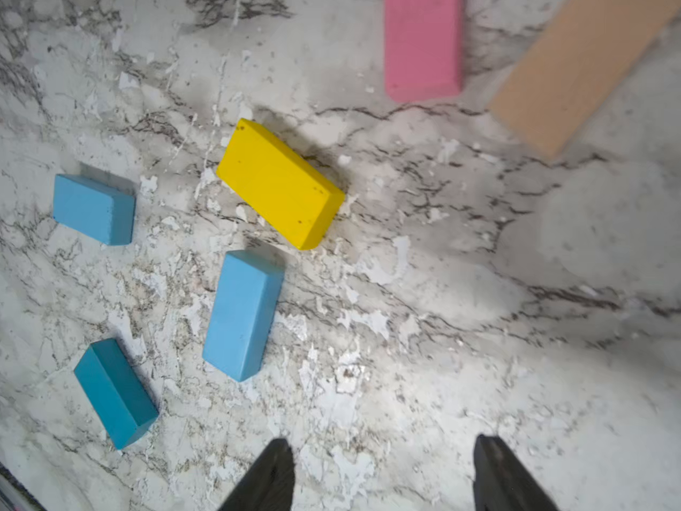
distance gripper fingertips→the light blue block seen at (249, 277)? About 11.1 centimetres.
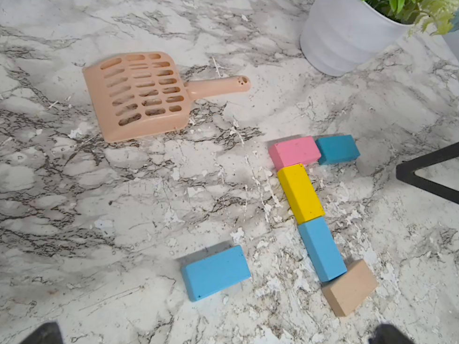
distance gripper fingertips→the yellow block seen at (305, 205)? About 26.4 centimetres.
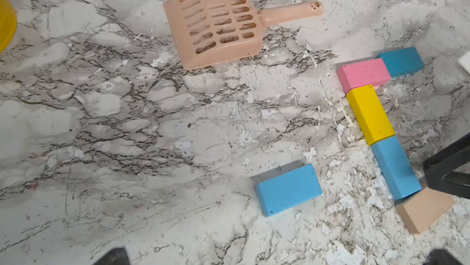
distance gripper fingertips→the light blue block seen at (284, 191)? About 18.9 centimetres.
